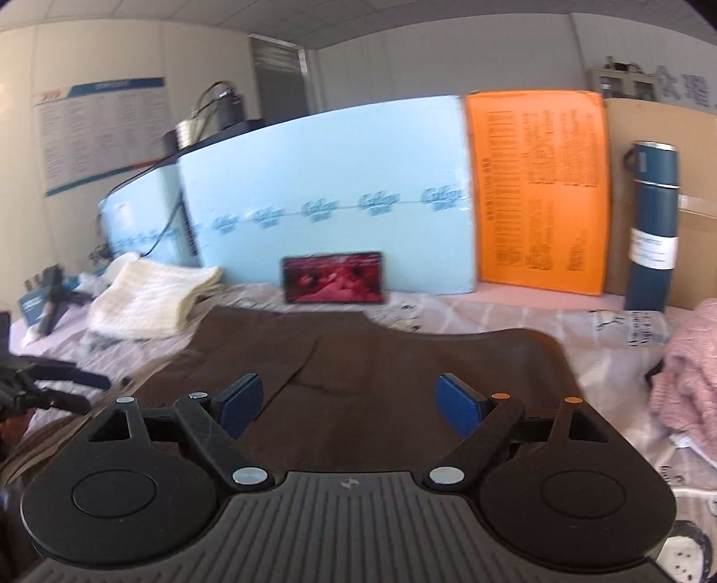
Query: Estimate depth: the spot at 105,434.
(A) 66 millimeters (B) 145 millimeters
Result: A
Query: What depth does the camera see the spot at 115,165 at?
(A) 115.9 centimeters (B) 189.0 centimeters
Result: B
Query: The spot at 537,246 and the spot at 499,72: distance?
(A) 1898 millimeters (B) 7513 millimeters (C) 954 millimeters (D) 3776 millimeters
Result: D
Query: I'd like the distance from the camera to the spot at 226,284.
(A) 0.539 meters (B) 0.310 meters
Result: A
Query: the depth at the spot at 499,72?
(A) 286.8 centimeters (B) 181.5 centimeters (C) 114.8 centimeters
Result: A
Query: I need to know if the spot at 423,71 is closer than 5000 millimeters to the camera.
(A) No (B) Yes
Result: B
